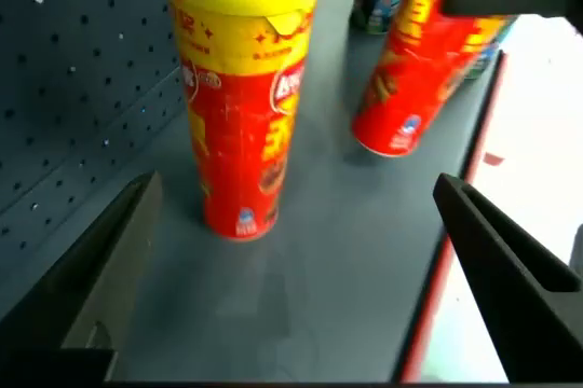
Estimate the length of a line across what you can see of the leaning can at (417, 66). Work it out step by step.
Actual size: about 6.5 cm
Edge pixels: (386, 43), (452, 92)
Size in pixels = sqrt((452 - 386)^2 + (92 - 43)^2) = 82 px
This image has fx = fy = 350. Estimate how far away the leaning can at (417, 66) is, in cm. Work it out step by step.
Depth = focal length * actual size / size in pixels = 350 * 6.5 / 82 = 27.7 cm
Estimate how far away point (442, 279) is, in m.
0.285
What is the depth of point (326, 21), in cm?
48.8
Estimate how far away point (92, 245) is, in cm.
9.0
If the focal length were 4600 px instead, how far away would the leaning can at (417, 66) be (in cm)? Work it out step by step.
Depth = focal length * actual size / size in pixels = 4600 * 6.5 / 82 = 364.6 cm
